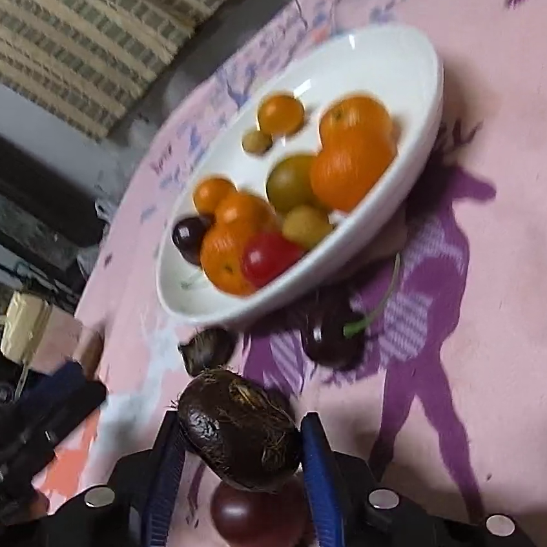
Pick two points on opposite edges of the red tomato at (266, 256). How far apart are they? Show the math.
Physical size ≈ 2.7 cm
Endpoints: (245, 278), (285, 238)
Size in the image = √((285 − 245)² + (278 − 238)²) = 57 px
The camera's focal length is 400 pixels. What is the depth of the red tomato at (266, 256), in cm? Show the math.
Depth = focal length × physical size / size in the image = 400 × 2.7 / 57 = 18.9 cm
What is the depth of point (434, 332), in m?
0.14
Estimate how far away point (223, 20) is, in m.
0.89
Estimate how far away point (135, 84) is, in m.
1.09
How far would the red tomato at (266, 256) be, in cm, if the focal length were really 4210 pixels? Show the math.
Depth = focal length × physical size / size in the image = 4210 × 2.7 / 57 = 199.4 cm
